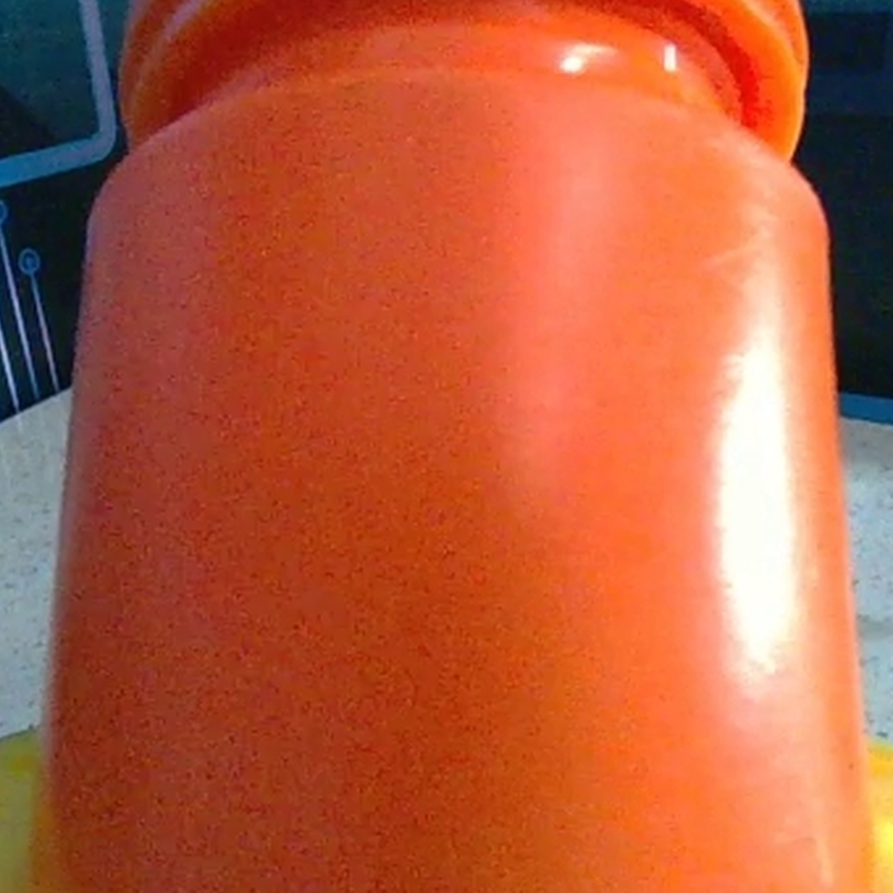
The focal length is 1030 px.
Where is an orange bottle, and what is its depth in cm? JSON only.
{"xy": [455, 694], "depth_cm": 4.9}
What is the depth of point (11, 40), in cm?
66.2
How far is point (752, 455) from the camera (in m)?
0.057
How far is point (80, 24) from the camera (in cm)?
71.1
